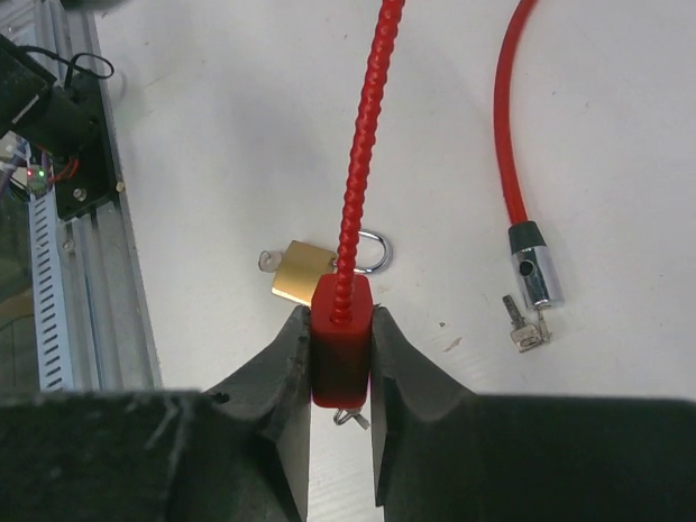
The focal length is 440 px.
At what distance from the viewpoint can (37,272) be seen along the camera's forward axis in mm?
454

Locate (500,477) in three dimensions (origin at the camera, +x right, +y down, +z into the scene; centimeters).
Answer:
(1.3, 1.9, 3.8)

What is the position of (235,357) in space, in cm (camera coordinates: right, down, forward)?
(-9.2, 7.9, 35.5)

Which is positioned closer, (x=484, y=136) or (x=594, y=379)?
(x=594, y=379)

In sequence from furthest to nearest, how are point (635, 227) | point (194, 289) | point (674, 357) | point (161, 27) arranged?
point (161, 27) → point (194, 289) → point (635, 227) → point (674, 357)

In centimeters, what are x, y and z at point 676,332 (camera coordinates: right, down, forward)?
(21.0, 4.6, 27.6)

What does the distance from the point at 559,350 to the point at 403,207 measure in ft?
0.515

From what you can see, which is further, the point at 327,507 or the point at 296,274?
the point at 296,274

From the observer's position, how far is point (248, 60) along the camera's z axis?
1.525 ft

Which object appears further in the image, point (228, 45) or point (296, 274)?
point (228, 45)

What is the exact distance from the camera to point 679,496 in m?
0.030

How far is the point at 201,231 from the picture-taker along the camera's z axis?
16.01 inches

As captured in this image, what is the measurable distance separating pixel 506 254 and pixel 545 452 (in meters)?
0.309

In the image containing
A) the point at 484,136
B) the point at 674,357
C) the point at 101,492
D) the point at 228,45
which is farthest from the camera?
the point at 228,45

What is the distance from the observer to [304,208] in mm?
383

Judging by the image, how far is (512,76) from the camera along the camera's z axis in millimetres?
370

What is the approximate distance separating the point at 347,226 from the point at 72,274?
429mm

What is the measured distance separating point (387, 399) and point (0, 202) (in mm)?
581

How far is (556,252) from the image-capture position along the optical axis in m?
0.313

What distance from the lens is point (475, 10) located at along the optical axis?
40.3 centimetres

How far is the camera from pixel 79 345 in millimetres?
407

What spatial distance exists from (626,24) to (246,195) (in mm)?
353

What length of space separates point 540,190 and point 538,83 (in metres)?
0.099
